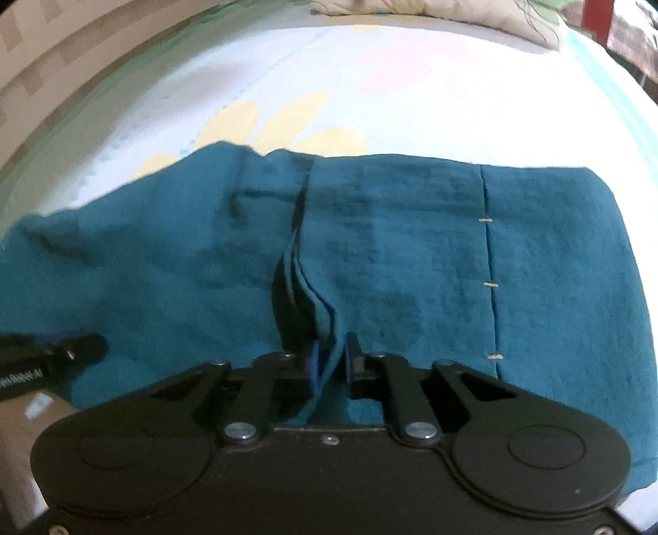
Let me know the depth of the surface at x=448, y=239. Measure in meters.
0.152 meters
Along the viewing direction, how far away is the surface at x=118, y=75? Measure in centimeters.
52.4 centimeters
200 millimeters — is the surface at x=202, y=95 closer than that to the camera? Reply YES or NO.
NO
